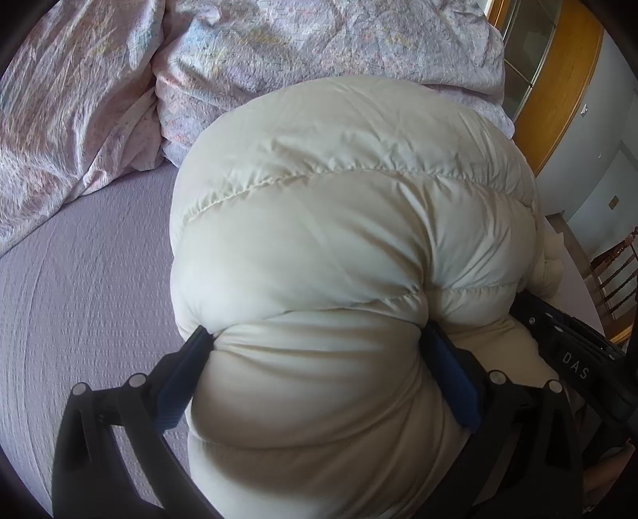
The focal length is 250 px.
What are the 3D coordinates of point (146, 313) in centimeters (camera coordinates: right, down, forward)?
(-11.4, 3.5, 13.1)

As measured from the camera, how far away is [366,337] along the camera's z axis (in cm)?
7.4

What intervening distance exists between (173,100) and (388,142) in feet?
0.709

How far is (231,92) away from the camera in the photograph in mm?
181

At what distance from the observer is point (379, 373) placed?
74 millimetres

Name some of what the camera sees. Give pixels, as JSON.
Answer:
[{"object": "wooden chair", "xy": [617, 272]}, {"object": "crumpled pink-patterned duvet", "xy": [80, 100]}, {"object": "lilac bed sheet", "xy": [80, 288]}]

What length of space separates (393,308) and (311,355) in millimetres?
32

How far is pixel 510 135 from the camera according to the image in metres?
0.309

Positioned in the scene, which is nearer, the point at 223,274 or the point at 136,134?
the point at 223,274

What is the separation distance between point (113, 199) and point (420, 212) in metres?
0.265

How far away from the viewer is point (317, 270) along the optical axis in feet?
0.240

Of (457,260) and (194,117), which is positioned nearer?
(457,260)

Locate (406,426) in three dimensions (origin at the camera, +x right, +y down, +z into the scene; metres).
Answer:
(0.033, 0.061, 0.071)

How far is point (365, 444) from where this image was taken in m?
0.065

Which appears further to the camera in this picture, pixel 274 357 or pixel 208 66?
pixel 208 66

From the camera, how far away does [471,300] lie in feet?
0.310

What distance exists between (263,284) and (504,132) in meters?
0.483

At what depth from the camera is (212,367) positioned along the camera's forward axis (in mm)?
82
